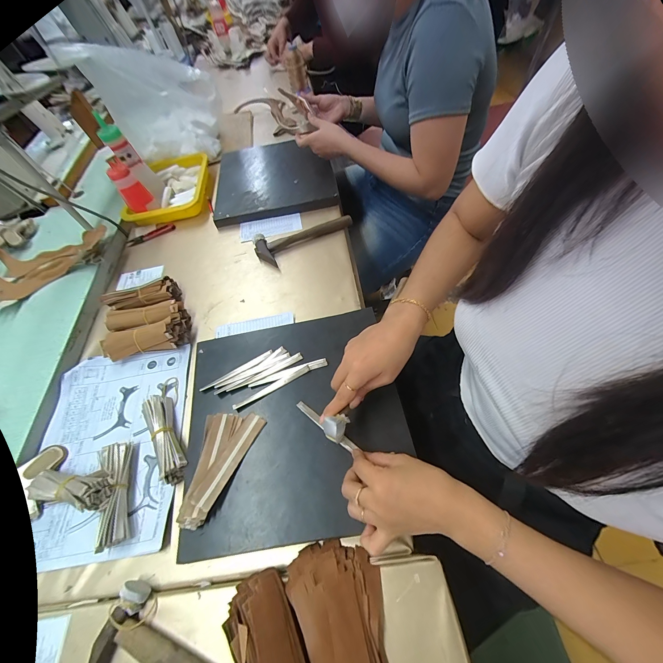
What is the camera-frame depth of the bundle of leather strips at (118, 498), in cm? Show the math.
Opposite edges: (116, 443), (111, 547)
Real size across the view ~ 14.0 cm
Apparent size = sqrt((116 - 111)**2 + (547 - 443)**2) = 104 px
Focal length ~ 280 px
Depth = focal length * real size / apparent size = 280 * 14.0 / 104 = 37.7 cm
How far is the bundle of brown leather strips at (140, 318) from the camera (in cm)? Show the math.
Opposite edges: (104, 323), (185, 309)
Real size across the view ~ 15.1 cm
Apparent size = sqrt((185 - 104)**2 + (323 - 309)**2) = 82 px
Depth = focal length * real size / apparent size = 280 * 15.1 / 82 = 51.6 cm
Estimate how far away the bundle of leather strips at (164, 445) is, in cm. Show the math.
Opposite edges: (154, 395), (175, 484)
Real size across the view ~ 13.4 cm
Apparent size = sqrt((175 - 154)**2 + (484 - 395)**2) = 91 px
Depth = focal length * real size / apparent size = 280 * 13.4 / 91 = 41.2 cm
